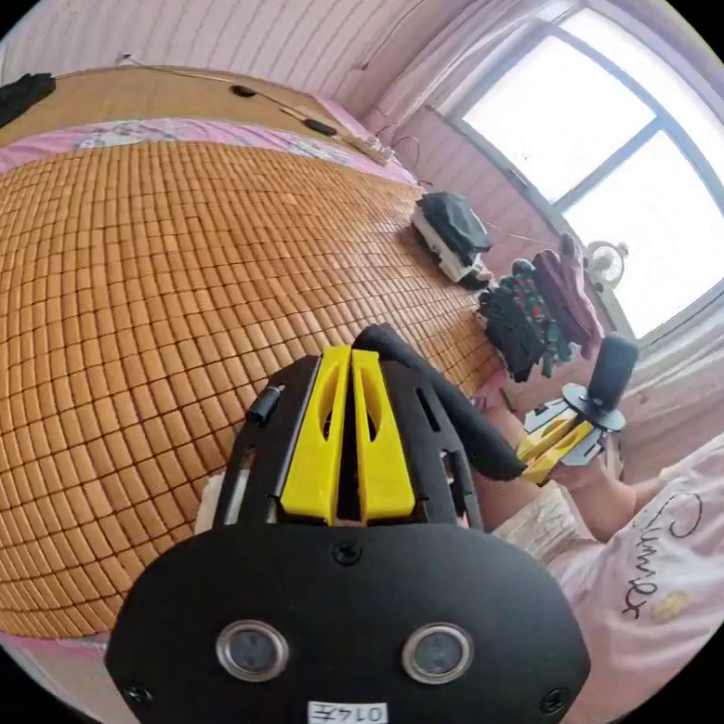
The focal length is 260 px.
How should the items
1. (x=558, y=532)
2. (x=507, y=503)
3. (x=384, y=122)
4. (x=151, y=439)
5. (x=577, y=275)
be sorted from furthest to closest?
(x=384, y=122) > (x=577, y=275) > (x=507, y=503) > (x=558, y=532) > (x=151, y=439)

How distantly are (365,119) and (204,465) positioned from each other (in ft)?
6.586

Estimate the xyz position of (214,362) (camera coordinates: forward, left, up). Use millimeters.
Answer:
(279, 174, -3)

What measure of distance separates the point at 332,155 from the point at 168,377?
922 mm

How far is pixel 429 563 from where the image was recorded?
0.150 ft

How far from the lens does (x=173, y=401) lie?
0.234m

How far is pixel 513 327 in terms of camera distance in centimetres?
66.3

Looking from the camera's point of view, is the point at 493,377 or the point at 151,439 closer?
the point at 151,439

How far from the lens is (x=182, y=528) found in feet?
0.610

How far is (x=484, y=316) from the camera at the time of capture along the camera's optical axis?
2.372 feet

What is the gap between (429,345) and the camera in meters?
0.532

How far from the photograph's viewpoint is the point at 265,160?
1.703 feet

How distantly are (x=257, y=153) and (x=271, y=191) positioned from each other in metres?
0.195

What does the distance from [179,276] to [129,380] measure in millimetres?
159

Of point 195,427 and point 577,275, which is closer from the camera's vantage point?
point 195,427

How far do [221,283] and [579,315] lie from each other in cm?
80.0

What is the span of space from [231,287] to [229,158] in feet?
1.324

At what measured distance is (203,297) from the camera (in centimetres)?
30.4

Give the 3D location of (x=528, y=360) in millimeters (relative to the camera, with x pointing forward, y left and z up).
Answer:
(662, -475, 0)

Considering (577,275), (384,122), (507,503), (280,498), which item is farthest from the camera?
(384,122)

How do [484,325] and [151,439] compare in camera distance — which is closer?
[151,439]

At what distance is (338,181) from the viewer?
2.192 ft

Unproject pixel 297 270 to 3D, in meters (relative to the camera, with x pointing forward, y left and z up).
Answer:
(0.423, 0.110, 0.155)
